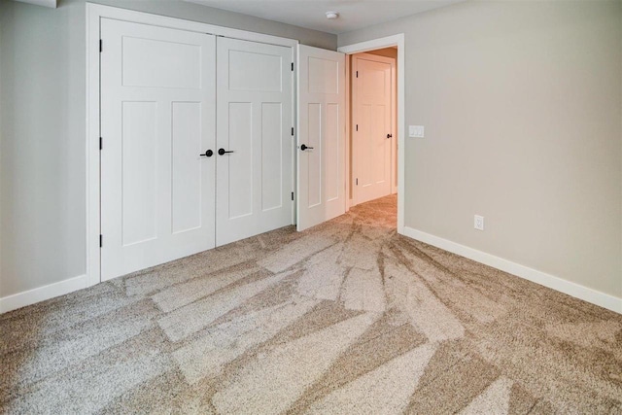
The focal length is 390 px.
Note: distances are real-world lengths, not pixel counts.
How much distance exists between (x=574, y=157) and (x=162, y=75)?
3.15 meters

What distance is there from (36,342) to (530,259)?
11.1ft

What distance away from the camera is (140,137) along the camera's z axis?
3160mm

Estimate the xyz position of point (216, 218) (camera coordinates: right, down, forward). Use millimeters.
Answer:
(-913, 103, 3779)

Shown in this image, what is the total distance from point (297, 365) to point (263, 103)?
281 centimetres

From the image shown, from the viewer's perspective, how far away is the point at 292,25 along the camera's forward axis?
165 inches

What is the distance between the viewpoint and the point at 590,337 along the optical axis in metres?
2.23

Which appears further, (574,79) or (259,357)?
(574,79)

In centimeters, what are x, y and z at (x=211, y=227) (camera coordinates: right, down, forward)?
(-95, 20, 375)

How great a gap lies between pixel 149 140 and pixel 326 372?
2.34m

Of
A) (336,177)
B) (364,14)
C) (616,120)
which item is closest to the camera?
(616,120)

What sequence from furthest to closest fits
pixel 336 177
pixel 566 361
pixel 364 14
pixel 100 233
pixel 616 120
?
pixel 336 177 > pixel 364 14 > pixel 100 233 > pixel 616 120 > pixel 566 361

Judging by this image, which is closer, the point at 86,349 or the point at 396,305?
the point at 86,349

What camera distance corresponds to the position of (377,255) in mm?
3617

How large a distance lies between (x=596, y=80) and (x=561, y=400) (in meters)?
2.00

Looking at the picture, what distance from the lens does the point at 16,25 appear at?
8.04 ft

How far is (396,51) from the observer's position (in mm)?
5797

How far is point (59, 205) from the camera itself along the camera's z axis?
9.07 feet

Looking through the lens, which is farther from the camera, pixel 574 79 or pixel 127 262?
pixel 127 262

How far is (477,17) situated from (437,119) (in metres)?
0.88

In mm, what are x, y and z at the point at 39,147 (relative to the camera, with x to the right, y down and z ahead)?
(-1816, -403, 2623)

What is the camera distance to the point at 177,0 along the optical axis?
328cm

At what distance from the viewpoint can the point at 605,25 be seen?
2.47 metres
